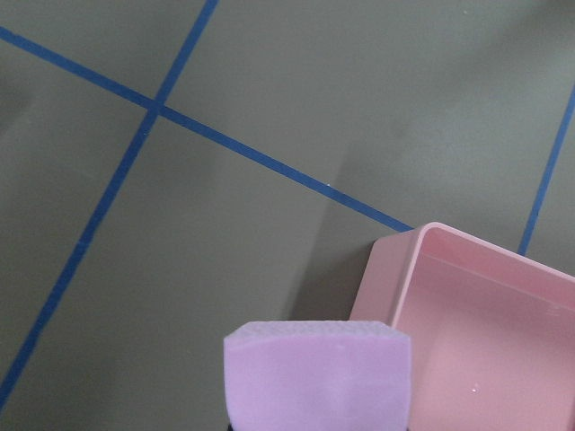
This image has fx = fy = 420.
When you look at this picture and think about how far things are from the camera, which would you say is nearer, the surface at column 476, row 215 or the surface at column 163, row 262?
Answer: surface at column 163, row 262
When you look at this picture and think about how far things are from the camera, which would you say is nearer, the surface at column 368, row 293 or the surface at column 446, row 36?
Answer: surface at column 368, row 293
When you look at this picture and think about how far things are from the camera, which would you say is nearer, the surface at column 111, row 294 or the surface at column 465, row 213?
Answer: surface at column 111, row 294
Report the depth value at the surface at column 147, row 404. Answer in cm. A rough figure will do. Leave out the unit.
Answer: 36
Quick check: how far is the surface at column 368, row 293 from the surface at column 163, row 262 in cm? A rough figure will do. Leave out the unit.
Answer: 19
Distance of the surface at column 147, row 404 relative to the surface at column 446, row 36 in cm? A rough figure will do. Leave out the unit.
Answer: 46
how far is it the surface at column 476, row 215 to the surface at column 111, row 294
Answer in cm. A rough figure will do. Leave out the unit.
Answer: 36
